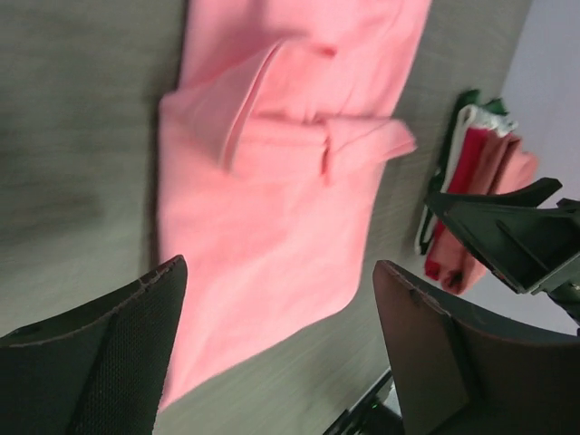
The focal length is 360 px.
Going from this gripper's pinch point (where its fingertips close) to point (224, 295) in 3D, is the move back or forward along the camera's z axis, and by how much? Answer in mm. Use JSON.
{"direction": "forward", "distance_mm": 58}

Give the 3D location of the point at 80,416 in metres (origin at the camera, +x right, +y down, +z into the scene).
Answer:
(-0.041, 0.038, 0.069)

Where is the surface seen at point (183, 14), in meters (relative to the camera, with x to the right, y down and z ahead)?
(-0.046, -0.088, 0.152)

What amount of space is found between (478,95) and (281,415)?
0.469m

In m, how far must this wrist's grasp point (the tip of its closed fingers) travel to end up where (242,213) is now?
0.061

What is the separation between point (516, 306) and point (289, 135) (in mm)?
721

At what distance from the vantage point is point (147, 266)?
182mm

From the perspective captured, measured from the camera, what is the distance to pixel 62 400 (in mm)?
63

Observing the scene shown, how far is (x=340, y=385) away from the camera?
486mm

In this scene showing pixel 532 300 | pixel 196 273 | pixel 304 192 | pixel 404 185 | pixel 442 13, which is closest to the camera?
pixel 196 273

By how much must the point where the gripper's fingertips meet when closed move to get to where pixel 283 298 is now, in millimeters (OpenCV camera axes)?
(-2, 40, 111)

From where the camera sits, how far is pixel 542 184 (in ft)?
1.067

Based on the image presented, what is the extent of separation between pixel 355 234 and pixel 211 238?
6.42 inches

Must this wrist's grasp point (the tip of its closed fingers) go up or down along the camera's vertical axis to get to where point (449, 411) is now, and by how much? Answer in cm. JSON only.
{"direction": "down", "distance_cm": 2.5}

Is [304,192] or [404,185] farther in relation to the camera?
[404,185]

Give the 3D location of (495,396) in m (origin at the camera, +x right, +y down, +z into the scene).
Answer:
(0.037, 0.032, 0.063)

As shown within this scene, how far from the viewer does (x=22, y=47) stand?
116 millimetres

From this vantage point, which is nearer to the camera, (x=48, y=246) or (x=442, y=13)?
(x=48, y=246)

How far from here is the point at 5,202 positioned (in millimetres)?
127

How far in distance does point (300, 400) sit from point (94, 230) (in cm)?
32.8

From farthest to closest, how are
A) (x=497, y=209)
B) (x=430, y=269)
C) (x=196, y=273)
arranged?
1. (x=430, y=269)
2. (x=497, y=209)
3. (x=196, y=273)

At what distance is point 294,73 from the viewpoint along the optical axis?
0.586 feet

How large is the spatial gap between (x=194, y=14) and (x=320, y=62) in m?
0.069

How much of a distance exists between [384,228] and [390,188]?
5.2 cm

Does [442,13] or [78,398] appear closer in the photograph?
[78,398]

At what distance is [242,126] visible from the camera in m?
0.152

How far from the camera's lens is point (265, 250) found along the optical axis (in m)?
0.223
